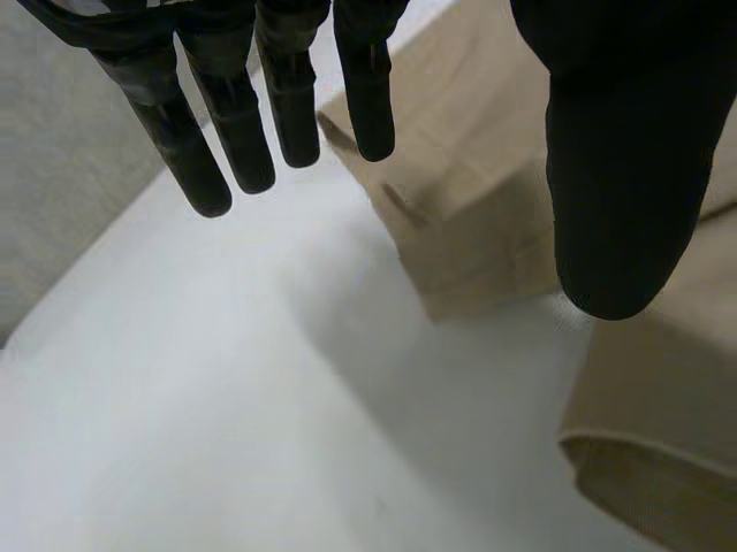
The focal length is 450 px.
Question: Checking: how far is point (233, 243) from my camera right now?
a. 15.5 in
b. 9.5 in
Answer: a. 15.5 in

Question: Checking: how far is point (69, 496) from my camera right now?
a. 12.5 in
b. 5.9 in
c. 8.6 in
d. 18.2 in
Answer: a. 12.5 in

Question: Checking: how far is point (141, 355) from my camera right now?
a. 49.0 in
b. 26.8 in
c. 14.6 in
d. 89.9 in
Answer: c. 14.6 in

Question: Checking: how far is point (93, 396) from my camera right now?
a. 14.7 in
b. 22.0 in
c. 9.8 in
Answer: a. 14.7 in

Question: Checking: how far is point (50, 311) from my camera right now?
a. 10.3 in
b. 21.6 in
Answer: b. 21.6 in

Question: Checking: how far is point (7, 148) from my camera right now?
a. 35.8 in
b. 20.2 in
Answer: b. 20.2 in

